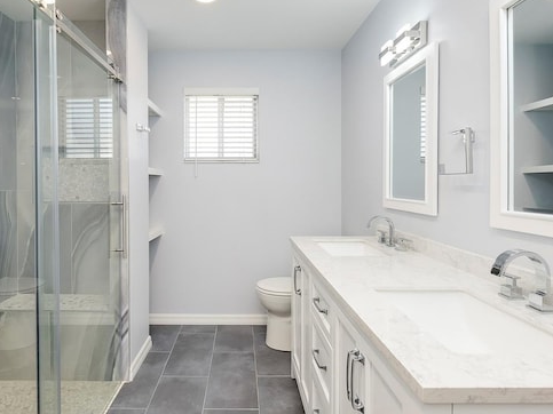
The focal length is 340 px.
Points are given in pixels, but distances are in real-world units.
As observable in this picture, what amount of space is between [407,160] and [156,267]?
2.25 m

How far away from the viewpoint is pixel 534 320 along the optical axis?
0.95 metres

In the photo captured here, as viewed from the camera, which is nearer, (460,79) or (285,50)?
(460,79)

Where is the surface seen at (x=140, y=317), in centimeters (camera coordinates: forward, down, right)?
(239, 80, -100)

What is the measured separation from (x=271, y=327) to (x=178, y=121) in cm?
193

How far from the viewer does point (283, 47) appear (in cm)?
292

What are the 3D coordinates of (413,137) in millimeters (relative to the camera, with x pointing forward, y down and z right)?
(1898, -381, 743)

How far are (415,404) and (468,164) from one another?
105cm

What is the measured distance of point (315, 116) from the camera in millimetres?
3086

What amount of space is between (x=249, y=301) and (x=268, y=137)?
1504mm

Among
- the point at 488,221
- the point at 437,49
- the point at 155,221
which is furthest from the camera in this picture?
the point at 155,221

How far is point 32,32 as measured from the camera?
1.33 metres

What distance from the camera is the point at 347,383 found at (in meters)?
1.08

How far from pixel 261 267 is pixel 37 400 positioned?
1.97 m

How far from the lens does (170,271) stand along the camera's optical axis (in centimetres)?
300

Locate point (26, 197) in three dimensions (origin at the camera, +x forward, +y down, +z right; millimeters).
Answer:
(1365, -42, -1078)

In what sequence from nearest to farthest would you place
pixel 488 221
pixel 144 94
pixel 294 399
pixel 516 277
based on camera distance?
pixel 516 277 → pixel 488 221 → pixel 294 399 → pixel 144 94

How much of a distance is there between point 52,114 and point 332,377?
5.15ft

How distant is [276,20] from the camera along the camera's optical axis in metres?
2.44

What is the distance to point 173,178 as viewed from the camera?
297cm

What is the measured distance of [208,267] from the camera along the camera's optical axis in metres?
3.04

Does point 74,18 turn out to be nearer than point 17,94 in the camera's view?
No

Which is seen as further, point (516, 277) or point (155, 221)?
point (155, 221)
